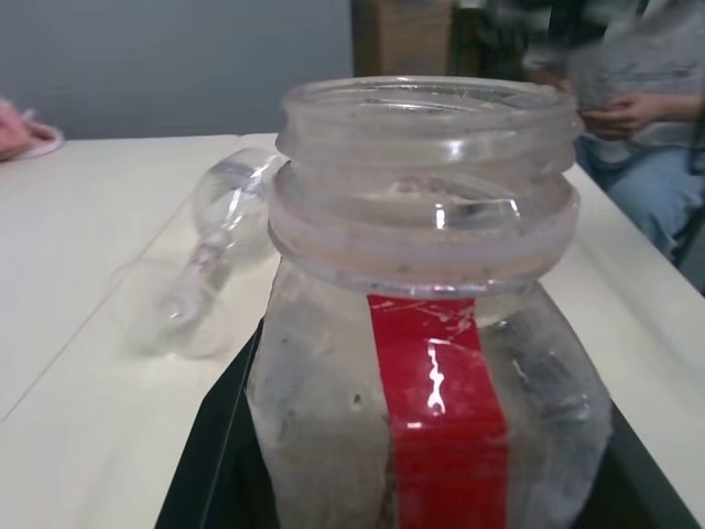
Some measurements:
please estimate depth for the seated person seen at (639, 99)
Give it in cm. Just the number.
86.5
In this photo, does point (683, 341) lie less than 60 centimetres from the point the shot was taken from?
Yes
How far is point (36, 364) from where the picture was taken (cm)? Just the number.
25.5
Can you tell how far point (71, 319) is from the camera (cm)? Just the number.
28.6
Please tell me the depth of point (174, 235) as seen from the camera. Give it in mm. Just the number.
367
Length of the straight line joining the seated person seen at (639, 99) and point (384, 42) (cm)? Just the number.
52.5
